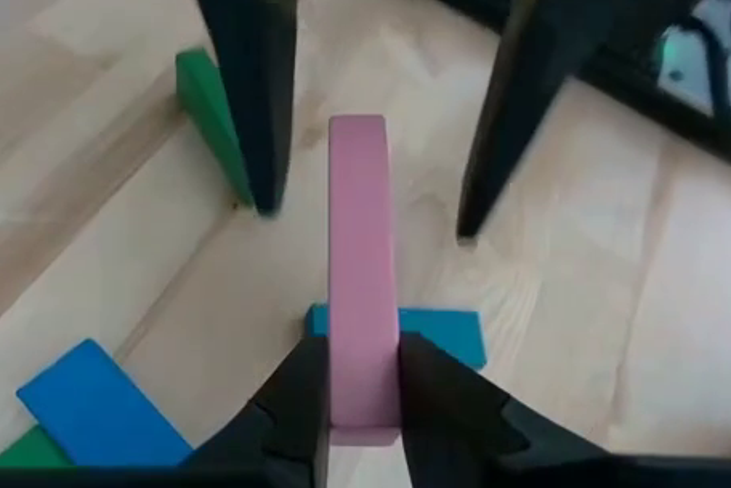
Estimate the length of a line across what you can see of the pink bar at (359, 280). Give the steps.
Real size ≈ 1.3 cm
Endpoints: (329, 280), (393, 280)
Size in pixels = 393 − 329 = 64 px
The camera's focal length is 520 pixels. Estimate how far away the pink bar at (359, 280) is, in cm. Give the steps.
Distance from the camera = focal length × real size / size in pixels = 520 × 1.3 / 64 = 10.6 cm
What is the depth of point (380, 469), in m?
0.194
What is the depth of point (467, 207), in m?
0.123
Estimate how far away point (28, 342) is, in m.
0.186
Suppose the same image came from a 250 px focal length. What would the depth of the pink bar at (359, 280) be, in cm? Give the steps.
Distance from the camera = focal length × real size / size in pixels = 250 × 1.3 / 64 = 5.1 cm
